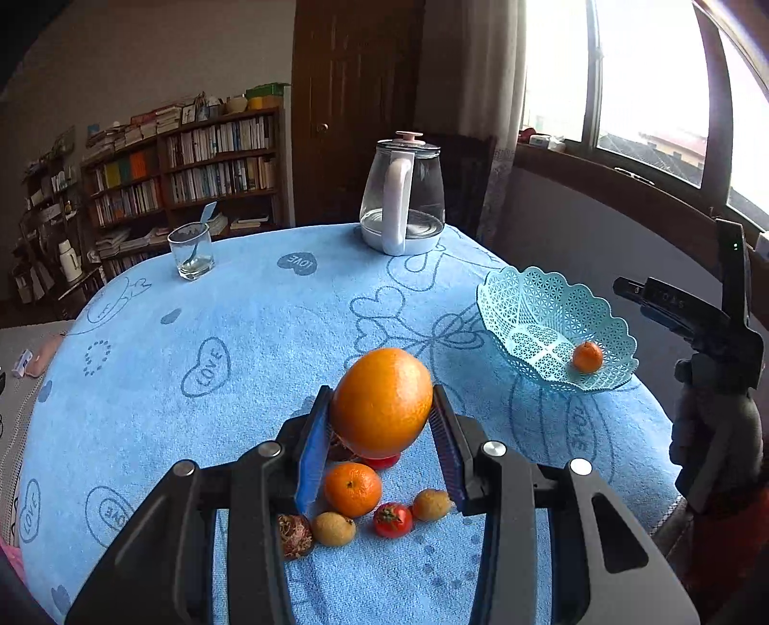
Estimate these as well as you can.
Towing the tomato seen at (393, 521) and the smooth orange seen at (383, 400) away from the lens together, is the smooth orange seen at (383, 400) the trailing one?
Yes.
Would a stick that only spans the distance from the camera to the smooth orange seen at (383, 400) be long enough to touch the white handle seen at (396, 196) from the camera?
No.
